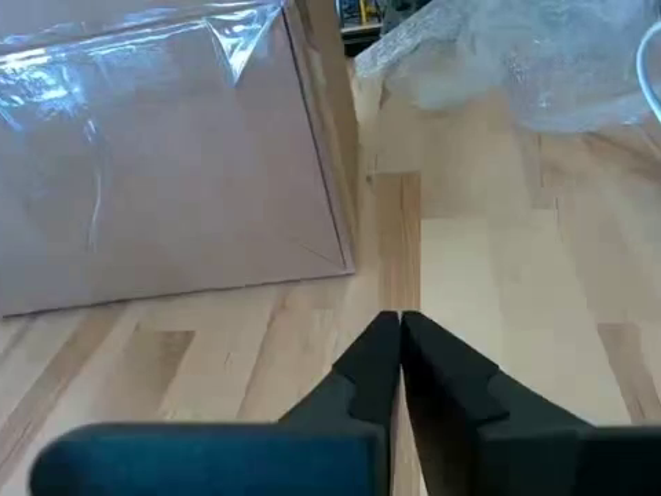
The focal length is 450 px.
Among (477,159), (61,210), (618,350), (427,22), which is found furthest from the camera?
(427,22)

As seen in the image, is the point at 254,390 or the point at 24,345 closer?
the point at 254,390

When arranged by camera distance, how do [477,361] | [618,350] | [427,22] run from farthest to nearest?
1. [427,22]
2. [618,350]
3. [477,361]

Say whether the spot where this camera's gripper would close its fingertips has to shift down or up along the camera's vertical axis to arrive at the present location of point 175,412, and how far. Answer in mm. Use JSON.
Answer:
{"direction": "down", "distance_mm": 63}

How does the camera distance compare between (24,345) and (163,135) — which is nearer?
(163,135)

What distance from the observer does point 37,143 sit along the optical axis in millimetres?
246

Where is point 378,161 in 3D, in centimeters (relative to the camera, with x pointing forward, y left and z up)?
(36.8, -4.0, 7.1)

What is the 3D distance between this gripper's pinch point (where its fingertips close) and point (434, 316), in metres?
0.139

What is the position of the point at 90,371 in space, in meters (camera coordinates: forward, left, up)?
(0.263, 0.138, -0.071)

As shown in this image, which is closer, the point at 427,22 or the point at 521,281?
the point at 521,281

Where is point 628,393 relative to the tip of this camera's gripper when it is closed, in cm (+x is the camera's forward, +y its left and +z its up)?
(7.8, -11.4, -4.4)

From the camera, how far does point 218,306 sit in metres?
0.281

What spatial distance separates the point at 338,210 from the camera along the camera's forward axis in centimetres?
25.8

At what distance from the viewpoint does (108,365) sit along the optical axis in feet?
0.863

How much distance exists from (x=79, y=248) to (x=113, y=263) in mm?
22

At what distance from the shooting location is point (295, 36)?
0.680ft

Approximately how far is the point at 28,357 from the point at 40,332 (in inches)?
0.77

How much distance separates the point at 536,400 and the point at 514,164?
303 mm

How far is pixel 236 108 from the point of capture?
0.227 m

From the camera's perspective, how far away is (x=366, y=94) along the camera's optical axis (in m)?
0.476

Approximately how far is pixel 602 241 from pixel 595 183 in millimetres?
61

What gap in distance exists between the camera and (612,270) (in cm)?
23.7

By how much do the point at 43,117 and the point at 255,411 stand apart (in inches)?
7.24

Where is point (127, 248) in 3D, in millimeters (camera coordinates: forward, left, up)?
(283, 125, 0)

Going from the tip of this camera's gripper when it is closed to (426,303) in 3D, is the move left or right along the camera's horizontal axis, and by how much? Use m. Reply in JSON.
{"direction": "right", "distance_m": 0.037}

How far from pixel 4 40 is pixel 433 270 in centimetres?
24.6

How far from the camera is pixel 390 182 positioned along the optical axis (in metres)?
0.343
